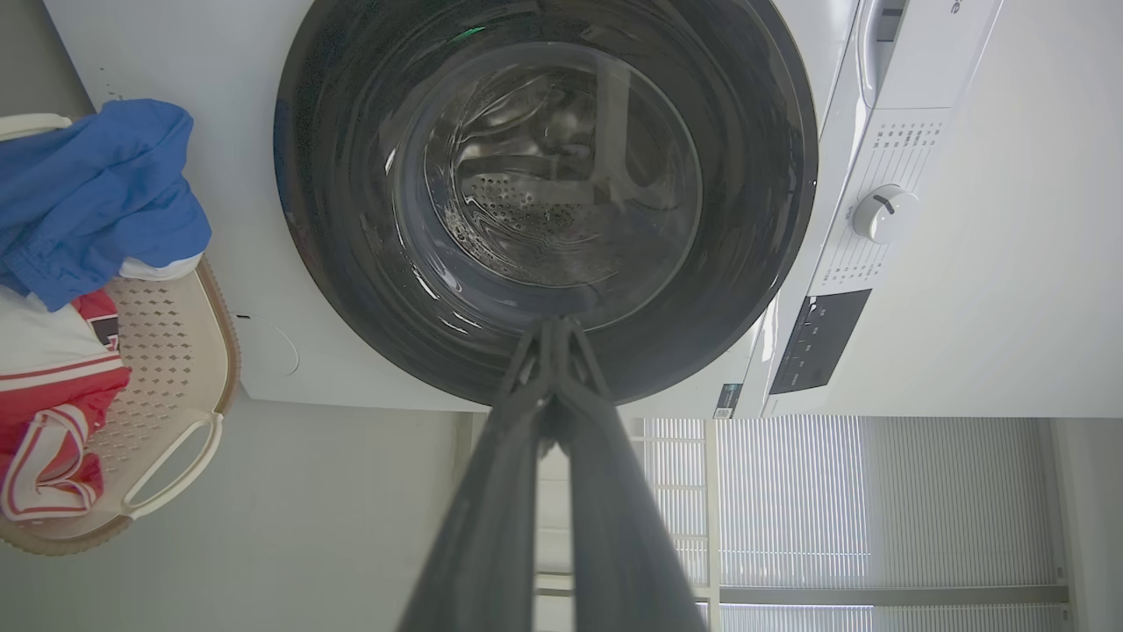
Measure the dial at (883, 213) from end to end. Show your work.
True size ≈ 5.8 cm
Edge pixels: (867, 238), (901, 188)
Apparent size = √((901 - 867)² + (238 - 188)²) = 60 px
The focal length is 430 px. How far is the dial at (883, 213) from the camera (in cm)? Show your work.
Distance from the camera = focal length · true size / apparent size = 430 · 5.8 / 60 = 41.6 cm
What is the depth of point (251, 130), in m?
0.411
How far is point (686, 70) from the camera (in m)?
0.357
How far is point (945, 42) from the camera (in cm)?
35.2
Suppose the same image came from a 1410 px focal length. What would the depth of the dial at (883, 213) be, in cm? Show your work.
Distance from the camera = focal length · true size / apparent size = 1410 · 5.8 / 60 = 136.3 cm
